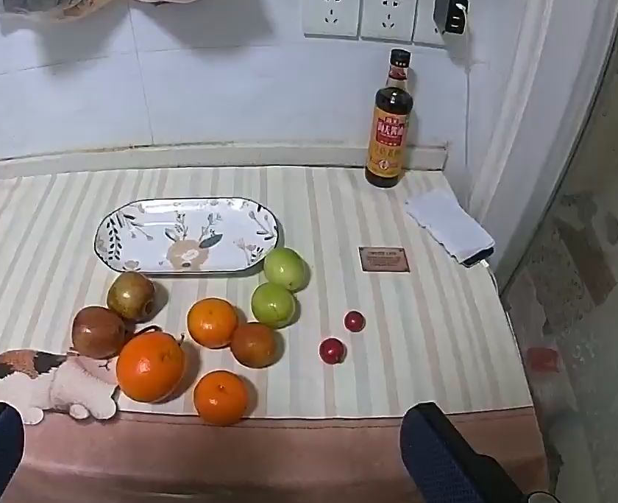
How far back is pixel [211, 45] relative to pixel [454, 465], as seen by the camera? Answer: The gap is 570 mm.
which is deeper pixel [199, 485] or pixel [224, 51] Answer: Pixel [224, 51] is deeper.
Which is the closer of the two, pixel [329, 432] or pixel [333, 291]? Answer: That would be pixel [329, 432].
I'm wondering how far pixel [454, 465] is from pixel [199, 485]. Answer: About 437 mm, straight-line.
